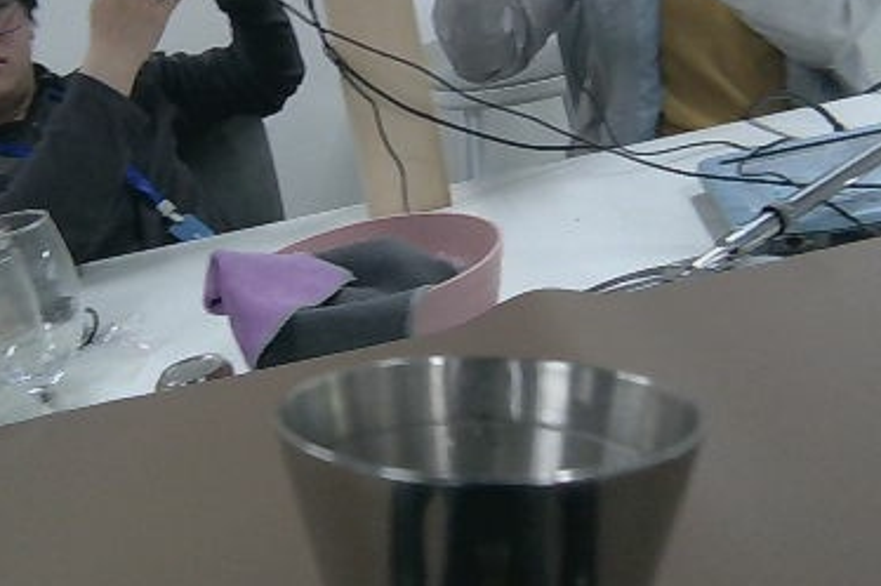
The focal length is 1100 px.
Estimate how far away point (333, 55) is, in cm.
115.6
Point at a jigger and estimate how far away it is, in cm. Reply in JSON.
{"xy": [488, 500], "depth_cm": 13.0}
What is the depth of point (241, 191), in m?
1.547
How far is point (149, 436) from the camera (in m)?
0.556
